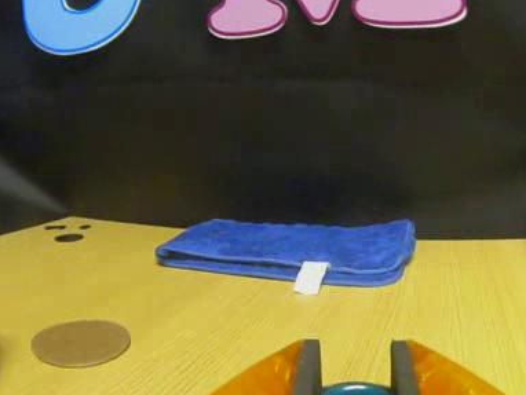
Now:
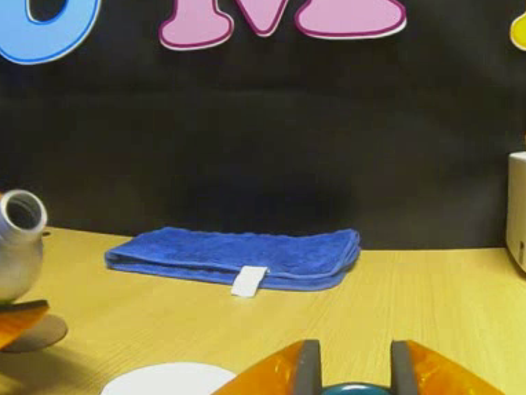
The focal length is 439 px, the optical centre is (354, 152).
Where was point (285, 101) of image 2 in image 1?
[341, 91]
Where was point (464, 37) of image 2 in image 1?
[523, 28]
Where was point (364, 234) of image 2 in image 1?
[419, 225]
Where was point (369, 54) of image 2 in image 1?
[428, 43]
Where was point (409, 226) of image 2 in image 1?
[464, 217]
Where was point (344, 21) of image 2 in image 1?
[403, 9]
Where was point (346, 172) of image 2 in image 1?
[403, 163]
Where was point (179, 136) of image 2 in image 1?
[230, 127]
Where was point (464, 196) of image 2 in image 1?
[519, 186]
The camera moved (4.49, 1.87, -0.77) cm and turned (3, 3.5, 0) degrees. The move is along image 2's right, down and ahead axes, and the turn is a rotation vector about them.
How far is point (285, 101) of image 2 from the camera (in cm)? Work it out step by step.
In image 1: (341, 91)
Lens distortion: too large to triangulate
Depth by eye ≈ 64.3 cm
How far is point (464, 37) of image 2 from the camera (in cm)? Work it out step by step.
In image 1: (523, 28)
Lens distortion: too large to triangulate
Depth by eye ≈ 59.6 cm
